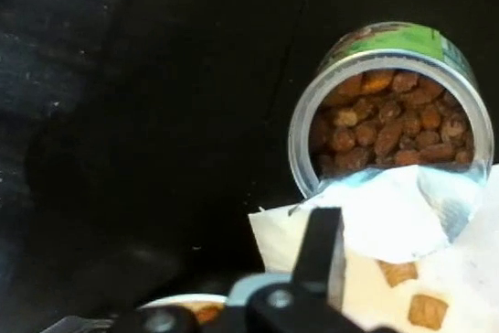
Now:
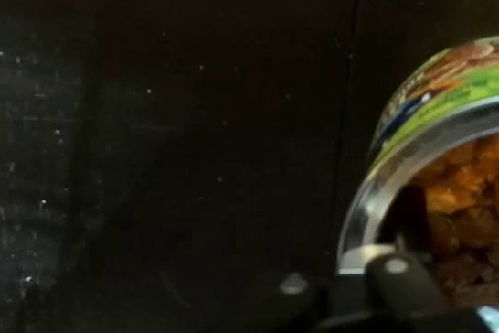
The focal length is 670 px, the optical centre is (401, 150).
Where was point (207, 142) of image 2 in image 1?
[203, 34]
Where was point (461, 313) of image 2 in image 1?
on the gripper
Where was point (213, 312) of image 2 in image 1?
[180, 150]
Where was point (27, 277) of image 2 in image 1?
[56, 102]
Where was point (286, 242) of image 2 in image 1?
[240, 110]
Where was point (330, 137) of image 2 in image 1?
[282, 47]
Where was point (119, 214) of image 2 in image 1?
[132, 70]
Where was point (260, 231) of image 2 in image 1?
[224, 100]
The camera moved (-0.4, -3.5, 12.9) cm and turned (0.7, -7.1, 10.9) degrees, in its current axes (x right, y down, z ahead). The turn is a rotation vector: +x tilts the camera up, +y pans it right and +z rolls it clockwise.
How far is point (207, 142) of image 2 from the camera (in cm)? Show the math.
In image 1: (203, 34)
Lens distortion: small
With the camera's turn undone = (203, 34) rotated by (-0.7, 7.1, -10.9) degrees = (274, 76)
Disparity in x = 274 − 207 = 67 px
Pixels from centre = 274 − 401 = -127 px
Depth = (focal length × move right − pixels from centre × move ahead) / disparity = (670 × (-0.4) − (-127) × 12.9) / 67 = (-268 − (-1638.3)) / 67 = 1370.3 / 67 = 20.5 cm
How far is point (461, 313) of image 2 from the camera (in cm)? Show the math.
In image 1: it moves with the camera, so can't triangulate
Depth ≈ 10.2 cm
